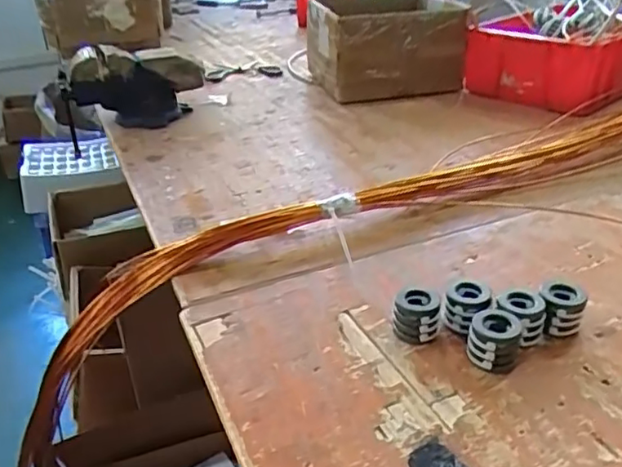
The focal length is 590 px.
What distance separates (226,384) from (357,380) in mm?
126

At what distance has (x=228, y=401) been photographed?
559 millimetres

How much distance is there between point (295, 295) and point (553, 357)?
0.957 feet

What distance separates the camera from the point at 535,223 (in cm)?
84.0

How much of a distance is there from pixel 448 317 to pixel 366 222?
265mm

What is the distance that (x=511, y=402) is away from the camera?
54.6cm

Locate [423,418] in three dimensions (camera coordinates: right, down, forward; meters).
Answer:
(0.101, 0.166, 0.533)

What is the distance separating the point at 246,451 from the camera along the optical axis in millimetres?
510

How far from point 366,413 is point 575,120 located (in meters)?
0.93

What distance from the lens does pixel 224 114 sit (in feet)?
4.83

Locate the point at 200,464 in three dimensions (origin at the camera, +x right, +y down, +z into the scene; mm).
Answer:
(-197, 412, 1054)

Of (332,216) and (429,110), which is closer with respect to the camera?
(332,216)

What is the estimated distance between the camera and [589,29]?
4.577 feet

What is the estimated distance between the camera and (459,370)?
1.923ft

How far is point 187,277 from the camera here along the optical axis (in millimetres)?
737

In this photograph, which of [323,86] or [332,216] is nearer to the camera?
[332,216]

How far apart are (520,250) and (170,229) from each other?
49.5 centimetres

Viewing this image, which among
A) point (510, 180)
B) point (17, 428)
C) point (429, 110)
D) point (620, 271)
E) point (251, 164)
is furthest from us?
point (17, 428)

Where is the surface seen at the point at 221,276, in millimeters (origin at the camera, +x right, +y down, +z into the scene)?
(-114, 55, 753)

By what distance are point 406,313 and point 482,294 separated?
8.6 cm

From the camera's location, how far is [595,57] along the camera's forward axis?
123.6 centimetres

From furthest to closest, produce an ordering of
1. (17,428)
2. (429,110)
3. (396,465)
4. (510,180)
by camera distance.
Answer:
(17,428) → (429,110) → (510,180) → (396,465)
